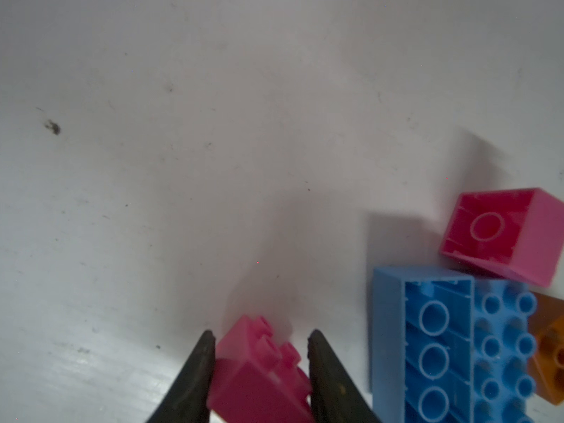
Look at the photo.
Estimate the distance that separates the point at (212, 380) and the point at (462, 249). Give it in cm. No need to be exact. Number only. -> 12
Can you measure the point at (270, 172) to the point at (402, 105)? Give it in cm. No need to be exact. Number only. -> 7
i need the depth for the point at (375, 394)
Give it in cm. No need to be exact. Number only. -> 12
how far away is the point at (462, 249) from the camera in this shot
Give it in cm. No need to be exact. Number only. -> 12
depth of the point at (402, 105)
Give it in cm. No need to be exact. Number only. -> 12
